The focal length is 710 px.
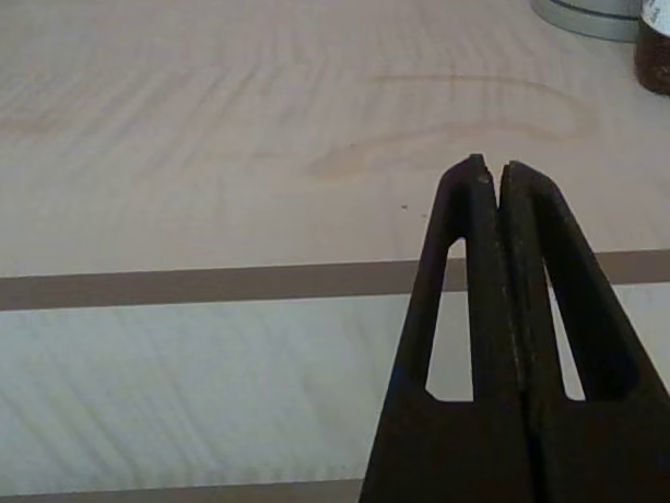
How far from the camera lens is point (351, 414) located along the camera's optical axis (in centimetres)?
36.3

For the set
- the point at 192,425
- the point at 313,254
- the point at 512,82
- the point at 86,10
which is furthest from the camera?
the point at 86,10

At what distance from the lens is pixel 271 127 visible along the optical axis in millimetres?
401

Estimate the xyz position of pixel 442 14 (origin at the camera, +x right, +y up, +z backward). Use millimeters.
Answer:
(78, 172, -496)

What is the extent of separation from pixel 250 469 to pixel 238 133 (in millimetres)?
182

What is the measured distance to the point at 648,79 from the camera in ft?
1.25

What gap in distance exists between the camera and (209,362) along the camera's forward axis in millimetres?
343

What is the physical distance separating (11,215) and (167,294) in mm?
99

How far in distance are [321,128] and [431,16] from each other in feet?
0.53

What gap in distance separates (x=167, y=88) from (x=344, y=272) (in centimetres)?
20.8

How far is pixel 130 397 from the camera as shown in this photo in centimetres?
36.2

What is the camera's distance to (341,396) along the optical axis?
1.160 ft

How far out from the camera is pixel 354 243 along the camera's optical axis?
0.32 m

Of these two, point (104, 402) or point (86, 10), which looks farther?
point (86, 10)

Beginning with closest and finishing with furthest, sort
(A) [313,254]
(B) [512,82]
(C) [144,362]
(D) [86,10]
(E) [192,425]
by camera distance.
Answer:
(A) [313,254], (C) [144,362], (E) [192,425], (B) [512,82], (D) [86,10]

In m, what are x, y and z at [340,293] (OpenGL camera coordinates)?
(0.004, -0.018, -0.310)

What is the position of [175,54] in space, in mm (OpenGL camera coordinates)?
(-104, 132, -484)

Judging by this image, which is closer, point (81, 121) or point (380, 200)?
point (380, 200)

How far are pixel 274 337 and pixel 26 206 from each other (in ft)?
0.47

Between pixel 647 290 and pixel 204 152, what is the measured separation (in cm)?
23.7

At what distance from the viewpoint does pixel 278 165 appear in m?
0.37

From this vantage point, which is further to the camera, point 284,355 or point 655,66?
point 655,66

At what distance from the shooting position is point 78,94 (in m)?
0.45
